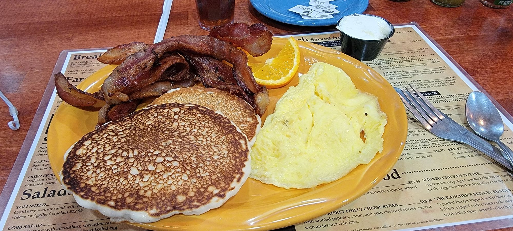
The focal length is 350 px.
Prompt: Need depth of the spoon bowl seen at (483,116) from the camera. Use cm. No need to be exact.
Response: 31 centimeters

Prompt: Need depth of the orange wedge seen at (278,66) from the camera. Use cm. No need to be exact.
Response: 34 centimeters

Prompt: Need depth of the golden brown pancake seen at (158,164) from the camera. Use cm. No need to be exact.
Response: 24 centimeters

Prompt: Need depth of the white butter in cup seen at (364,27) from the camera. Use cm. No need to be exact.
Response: 38 centimeters

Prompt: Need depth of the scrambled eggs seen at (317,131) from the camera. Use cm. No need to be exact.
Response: 28 centimeters

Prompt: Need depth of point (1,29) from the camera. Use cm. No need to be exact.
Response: 44 centimeters

